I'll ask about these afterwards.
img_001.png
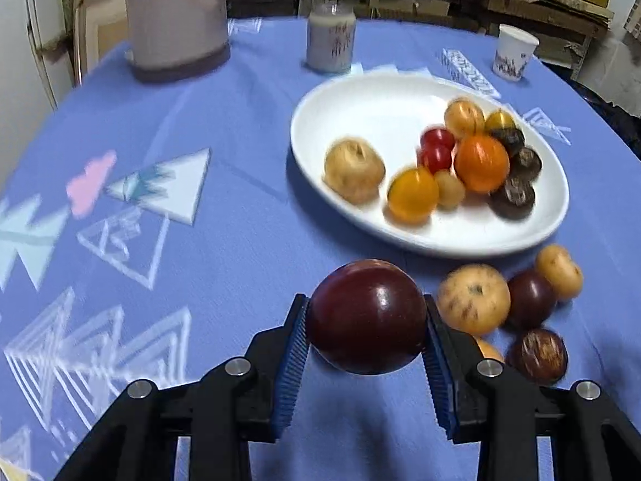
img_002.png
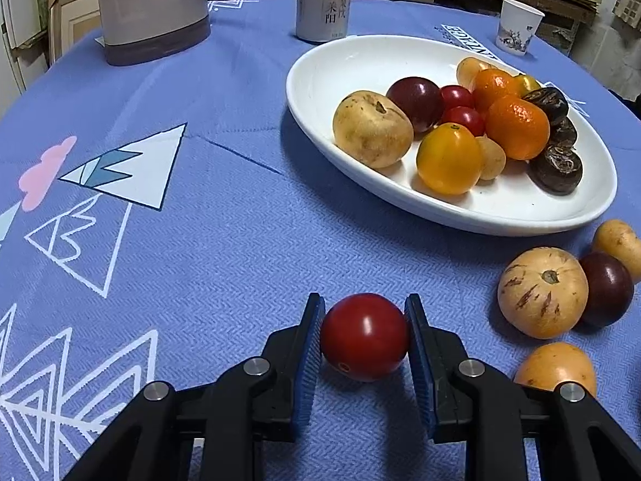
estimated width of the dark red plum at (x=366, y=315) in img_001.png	3.8 cm
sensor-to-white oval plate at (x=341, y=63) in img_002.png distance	27.1 cm
